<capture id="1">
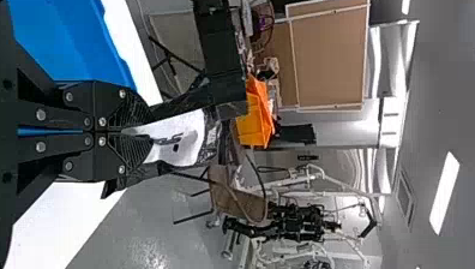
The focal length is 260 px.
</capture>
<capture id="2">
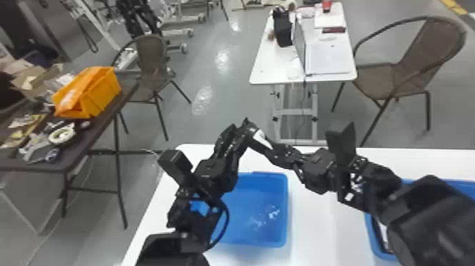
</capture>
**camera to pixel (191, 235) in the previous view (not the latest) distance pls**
Roughly 8.2 feet.

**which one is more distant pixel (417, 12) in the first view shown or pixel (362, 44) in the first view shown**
Pixel (417, 12) in the first view shown.

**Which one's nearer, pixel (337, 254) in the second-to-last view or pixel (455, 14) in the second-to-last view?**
Pixel (455, 14) in the second-to-last view.

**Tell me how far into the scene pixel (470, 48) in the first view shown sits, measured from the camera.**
Roughly 9.1 feet.

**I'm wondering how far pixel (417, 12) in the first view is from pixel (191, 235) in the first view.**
Roughly 14.6 feet.

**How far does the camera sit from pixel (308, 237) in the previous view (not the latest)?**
Roughly 10.1 feet.

